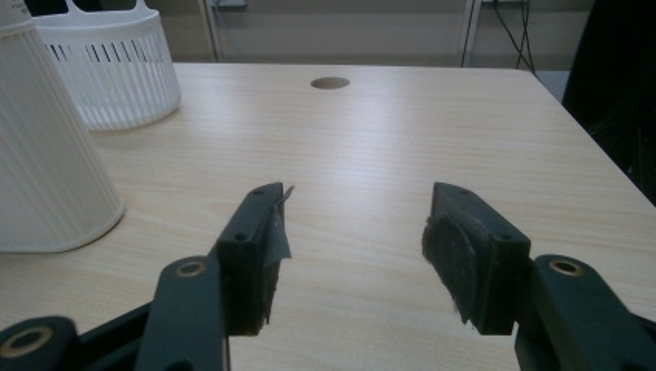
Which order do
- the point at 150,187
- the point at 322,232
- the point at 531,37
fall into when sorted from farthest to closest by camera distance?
1. the point at 531,37
2. the point at 150,187
3. the point at 322,232

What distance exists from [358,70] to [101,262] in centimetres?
37.2

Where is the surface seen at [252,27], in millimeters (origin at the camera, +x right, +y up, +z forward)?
(-360, 766, 1622)

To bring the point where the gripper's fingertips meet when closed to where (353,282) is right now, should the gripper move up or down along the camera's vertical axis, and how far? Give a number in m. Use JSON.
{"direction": "down", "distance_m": 0.042}

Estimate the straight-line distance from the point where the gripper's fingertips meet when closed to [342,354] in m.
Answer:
0.069

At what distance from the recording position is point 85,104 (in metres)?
0.310

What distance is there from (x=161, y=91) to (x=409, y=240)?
0.944ft

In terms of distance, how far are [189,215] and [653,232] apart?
0.274 meters

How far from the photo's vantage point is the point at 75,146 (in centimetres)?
18.1

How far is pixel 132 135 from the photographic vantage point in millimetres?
319

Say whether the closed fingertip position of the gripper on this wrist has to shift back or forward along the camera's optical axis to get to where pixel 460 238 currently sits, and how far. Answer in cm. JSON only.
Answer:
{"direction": "back", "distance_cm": 3.3}

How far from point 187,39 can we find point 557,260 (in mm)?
1957

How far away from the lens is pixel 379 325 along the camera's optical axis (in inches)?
5.86

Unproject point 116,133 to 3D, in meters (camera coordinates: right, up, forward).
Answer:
(-0.205, 0.050, 0.325)

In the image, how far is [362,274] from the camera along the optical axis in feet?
0.567

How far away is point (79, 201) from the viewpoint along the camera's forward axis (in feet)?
0.621

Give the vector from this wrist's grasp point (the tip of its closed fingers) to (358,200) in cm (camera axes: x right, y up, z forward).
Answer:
(1.2, -0.3, 11.1)

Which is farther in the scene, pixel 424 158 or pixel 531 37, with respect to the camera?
pixel 531 37

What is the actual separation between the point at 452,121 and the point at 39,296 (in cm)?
32.2

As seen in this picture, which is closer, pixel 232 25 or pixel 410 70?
pixel 410 70

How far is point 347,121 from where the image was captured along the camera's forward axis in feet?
1.064

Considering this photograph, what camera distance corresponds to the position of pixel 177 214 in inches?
8.63

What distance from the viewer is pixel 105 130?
329mm

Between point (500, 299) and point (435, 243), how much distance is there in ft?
0.079

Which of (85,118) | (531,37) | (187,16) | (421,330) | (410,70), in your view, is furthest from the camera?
(187,16)

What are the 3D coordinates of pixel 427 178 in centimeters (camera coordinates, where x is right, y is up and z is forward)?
(7.1, 0.5, 23.9)
